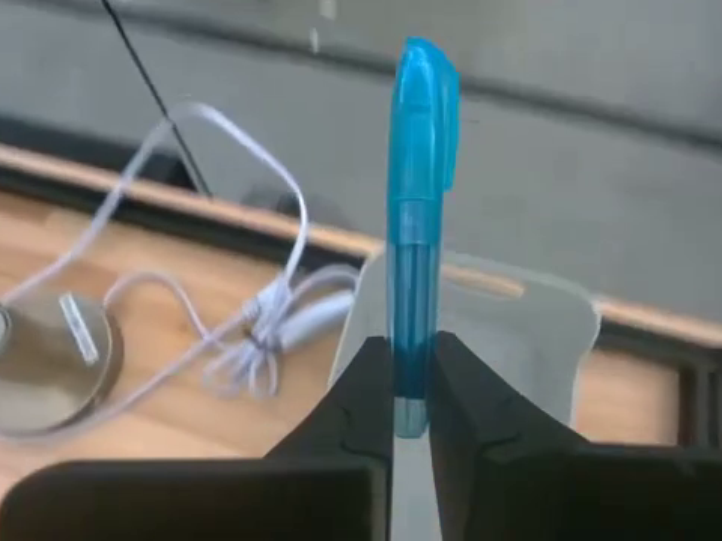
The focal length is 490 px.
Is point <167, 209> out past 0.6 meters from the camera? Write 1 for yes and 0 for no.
0

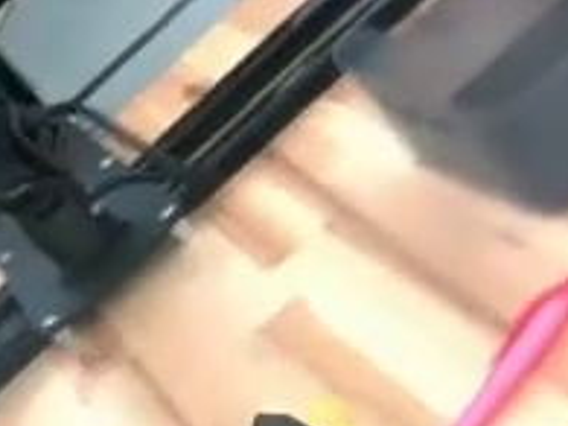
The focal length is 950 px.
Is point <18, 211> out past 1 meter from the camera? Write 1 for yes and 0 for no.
0

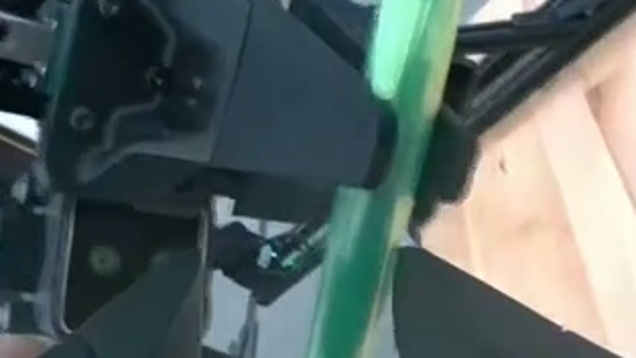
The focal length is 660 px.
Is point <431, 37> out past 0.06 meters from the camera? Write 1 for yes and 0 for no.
1

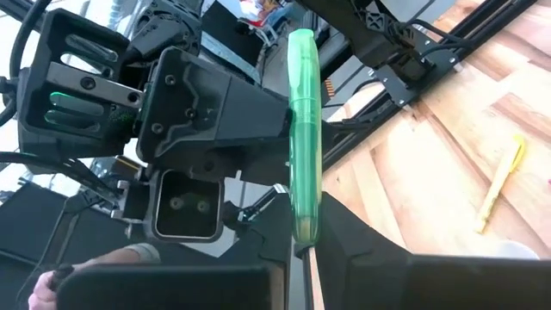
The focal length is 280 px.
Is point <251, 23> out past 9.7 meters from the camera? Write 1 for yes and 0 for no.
0

